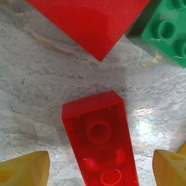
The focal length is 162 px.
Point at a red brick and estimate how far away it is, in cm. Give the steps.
Pixel: (99, 144)
Endpoints: (74, 154), (130, 139)
Size in the image = √((130 - 74)² + (154 - 139)²) = 58 px
Real size ≈ 3.2 cm
Distance = focal length · real size / size in the image = 162 · 3.2 / 58 = 8.9 cm
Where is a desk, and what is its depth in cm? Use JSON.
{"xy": [14, 90], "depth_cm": 9.1}
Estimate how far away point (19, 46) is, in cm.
8.4
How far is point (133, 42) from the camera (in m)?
0.093
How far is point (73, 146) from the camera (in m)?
0.086
